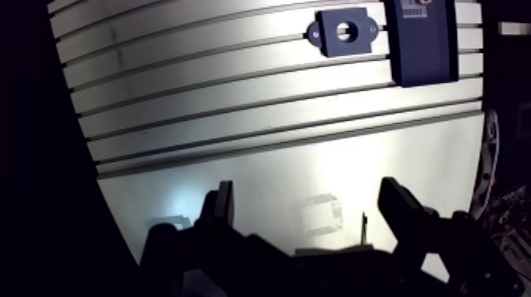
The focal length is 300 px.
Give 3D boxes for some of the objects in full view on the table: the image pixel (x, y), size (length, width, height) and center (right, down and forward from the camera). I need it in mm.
1. black plastic bracket: [363, 30], [117, 73, 28], [125, -183, 442] mm

